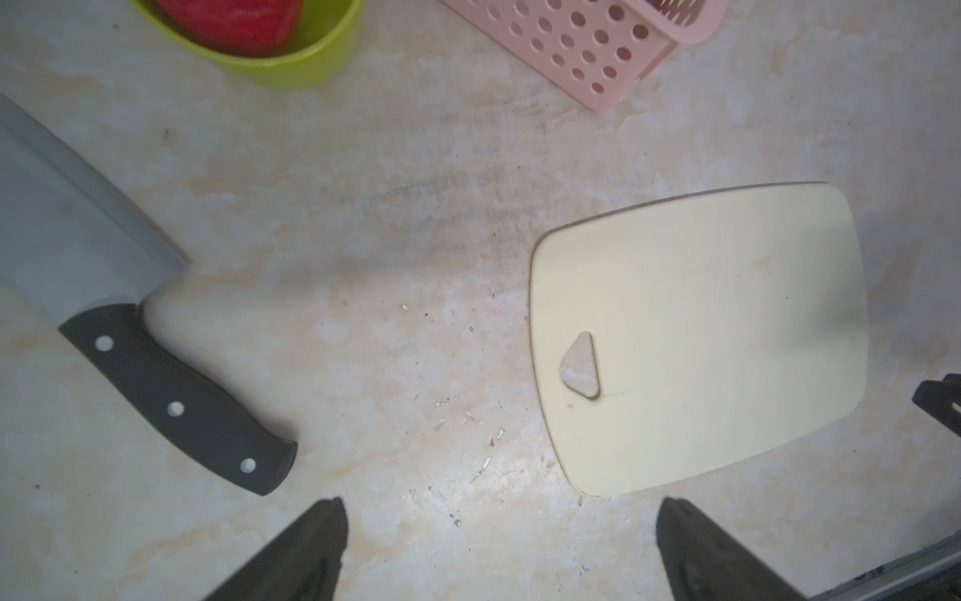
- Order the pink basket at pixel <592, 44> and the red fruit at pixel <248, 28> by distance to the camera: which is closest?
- The red fruit, it seems.
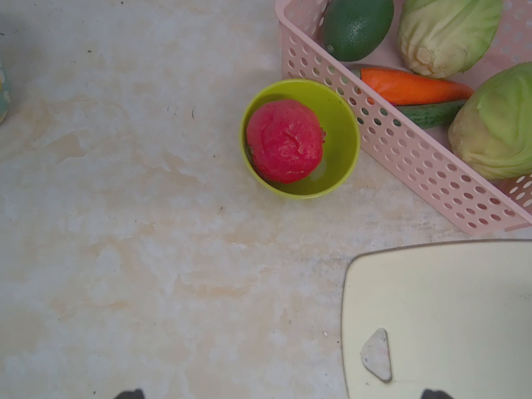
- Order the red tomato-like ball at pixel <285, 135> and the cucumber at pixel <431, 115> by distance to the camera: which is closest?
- The red tomato-like ball, it seems.
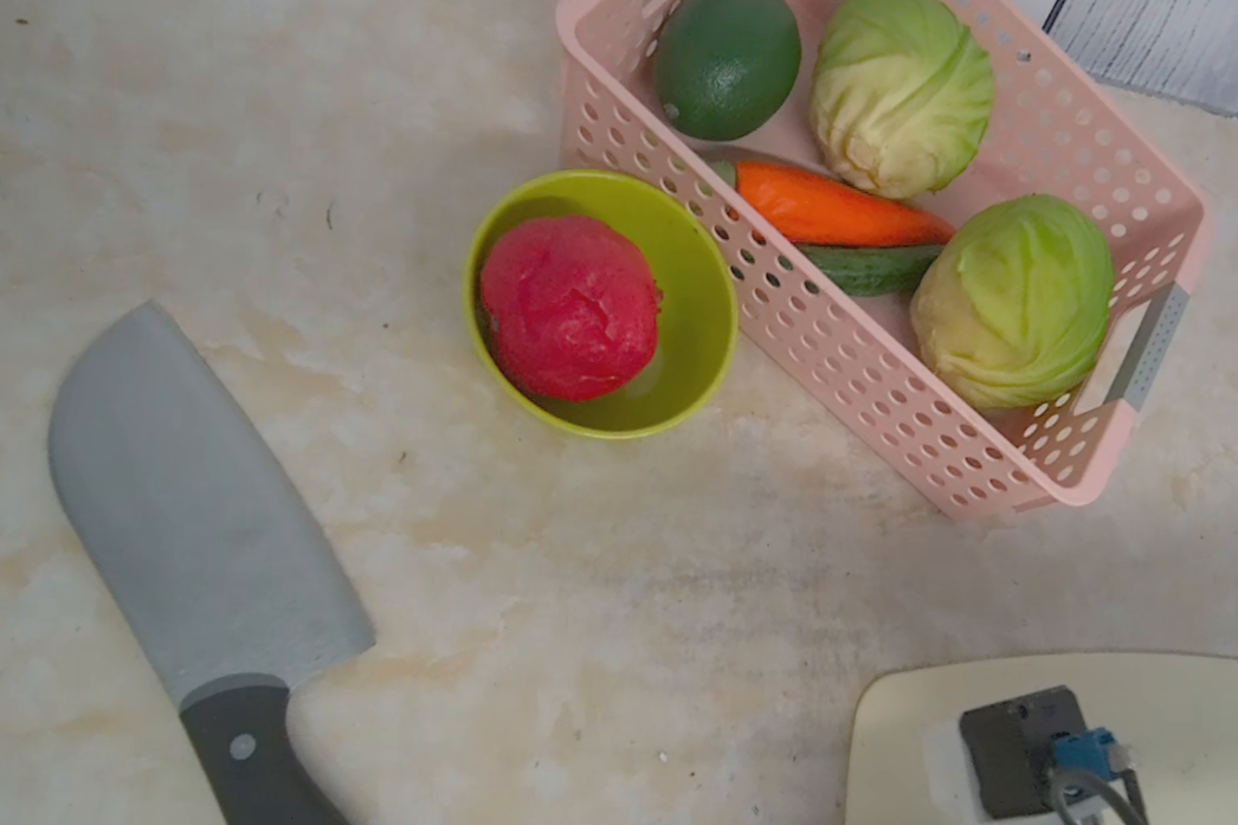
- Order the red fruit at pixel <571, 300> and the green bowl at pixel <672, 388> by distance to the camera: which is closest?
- The red fruit, it seems.
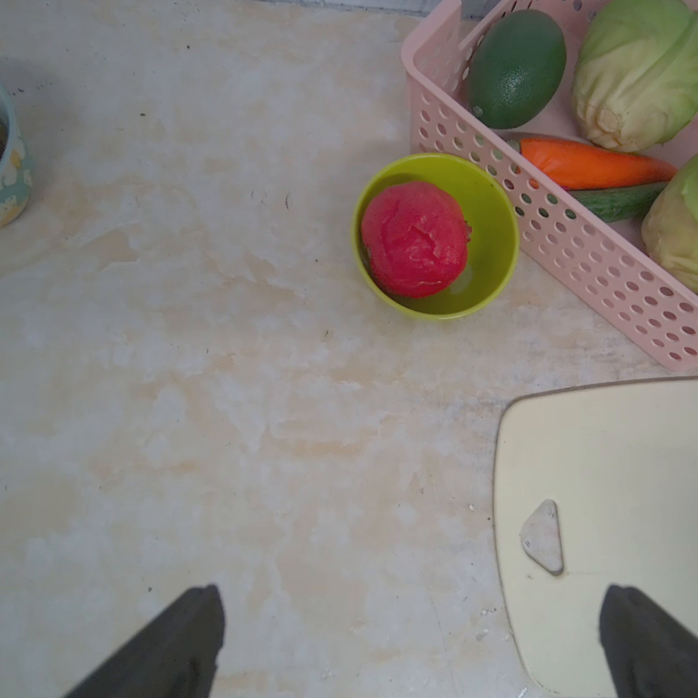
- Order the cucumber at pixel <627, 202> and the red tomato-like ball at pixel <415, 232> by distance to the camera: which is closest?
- The red tomato-like ball, it seems.
